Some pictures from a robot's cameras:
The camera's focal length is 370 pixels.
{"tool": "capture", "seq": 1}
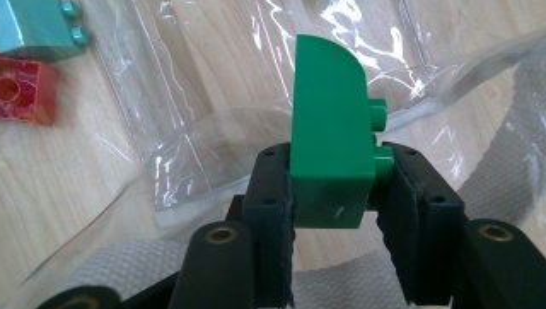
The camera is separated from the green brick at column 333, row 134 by nine centimetres.
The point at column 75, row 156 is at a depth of twenty-two centimetres.
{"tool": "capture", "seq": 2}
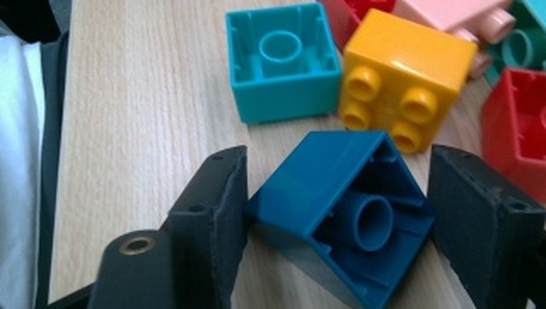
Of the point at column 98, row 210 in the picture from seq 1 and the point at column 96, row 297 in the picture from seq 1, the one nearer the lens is the point at column 96, row 297 in the picture from seq 1.
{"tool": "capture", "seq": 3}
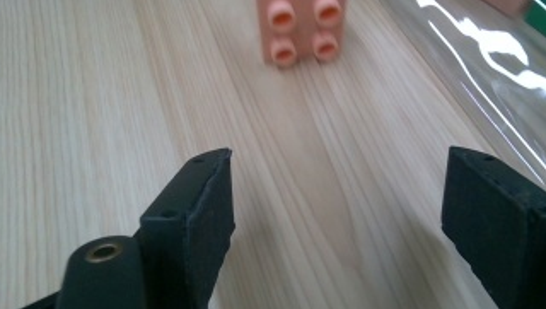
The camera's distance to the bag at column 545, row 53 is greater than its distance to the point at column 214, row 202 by six centimetres.
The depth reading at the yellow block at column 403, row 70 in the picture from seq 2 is nine centimetres.
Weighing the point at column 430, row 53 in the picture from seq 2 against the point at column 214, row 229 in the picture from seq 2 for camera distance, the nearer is the point at column 214, row 229 in the picture from seq 2.
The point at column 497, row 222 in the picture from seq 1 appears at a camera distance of seven centimetres.
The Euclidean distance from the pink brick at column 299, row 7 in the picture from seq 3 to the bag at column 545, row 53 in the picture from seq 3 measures ten centimetres.
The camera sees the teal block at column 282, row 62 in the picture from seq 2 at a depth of eleven centimetres.
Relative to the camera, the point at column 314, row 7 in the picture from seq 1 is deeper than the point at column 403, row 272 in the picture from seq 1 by sixteen centimetres.
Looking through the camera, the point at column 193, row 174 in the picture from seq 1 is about twenty-three centimetres away.
